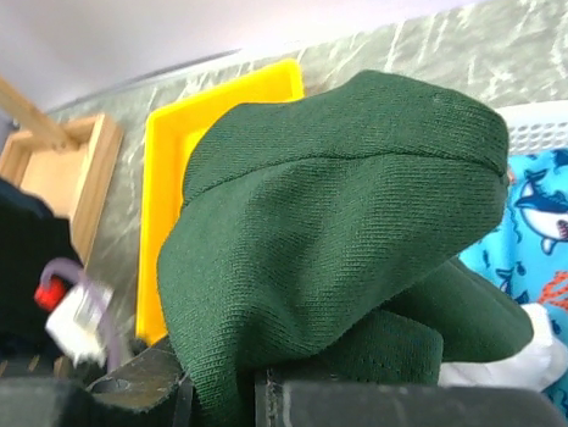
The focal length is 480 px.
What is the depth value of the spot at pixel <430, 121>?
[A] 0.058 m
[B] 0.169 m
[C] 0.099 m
[C]
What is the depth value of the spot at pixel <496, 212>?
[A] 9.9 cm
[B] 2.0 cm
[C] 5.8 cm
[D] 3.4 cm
[A]
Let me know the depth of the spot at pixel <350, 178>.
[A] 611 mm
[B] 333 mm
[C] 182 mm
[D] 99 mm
[D]
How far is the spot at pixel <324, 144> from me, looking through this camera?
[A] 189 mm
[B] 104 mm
[B]
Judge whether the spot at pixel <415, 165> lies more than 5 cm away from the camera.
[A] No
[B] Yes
[B]
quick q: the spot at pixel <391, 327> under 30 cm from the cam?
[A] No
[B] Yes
[B]
